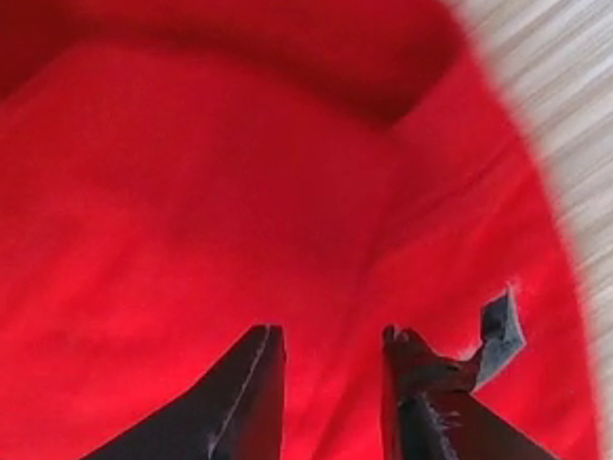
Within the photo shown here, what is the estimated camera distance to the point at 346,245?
0.17m

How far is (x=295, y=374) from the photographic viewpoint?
0.18m

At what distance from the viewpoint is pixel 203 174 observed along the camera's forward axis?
16.6 centimetres

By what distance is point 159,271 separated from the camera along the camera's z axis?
17.5 cm

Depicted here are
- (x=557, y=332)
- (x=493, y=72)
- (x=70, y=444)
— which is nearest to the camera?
(x=493, y=72)

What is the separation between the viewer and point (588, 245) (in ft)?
0.53

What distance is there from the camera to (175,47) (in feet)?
0.52

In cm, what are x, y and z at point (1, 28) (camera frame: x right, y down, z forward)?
(-6.0, -4.0, 16.5)

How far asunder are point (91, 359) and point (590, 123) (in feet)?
0.38

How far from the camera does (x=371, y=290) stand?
0.17 metres

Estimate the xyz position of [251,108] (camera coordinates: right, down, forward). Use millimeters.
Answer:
(-10, -23, 161)

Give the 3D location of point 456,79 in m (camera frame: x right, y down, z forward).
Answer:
(0.028, -0.028, 0.151)

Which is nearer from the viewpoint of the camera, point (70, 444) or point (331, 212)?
point (331, 212)

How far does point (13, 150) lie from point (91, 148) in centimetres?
1.6

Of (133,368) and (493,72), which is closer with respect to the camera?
(493,72)

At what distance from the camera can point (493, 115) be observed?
152 millimetres

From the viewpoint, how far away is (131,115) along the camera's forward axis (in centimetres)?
16.3

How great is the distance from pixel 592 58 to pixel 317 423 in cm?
9.9

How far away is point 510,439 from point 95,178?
106 millimetres

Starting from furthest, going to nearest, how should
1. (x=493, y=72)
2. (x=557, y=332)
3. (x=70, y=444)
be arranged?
(x=70, y=444)
(x=557, y=332)
(x=493, y=72)

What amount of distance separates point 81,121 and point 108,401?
6.5cm

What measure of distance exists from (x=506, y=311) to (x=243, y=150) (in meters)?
0.06
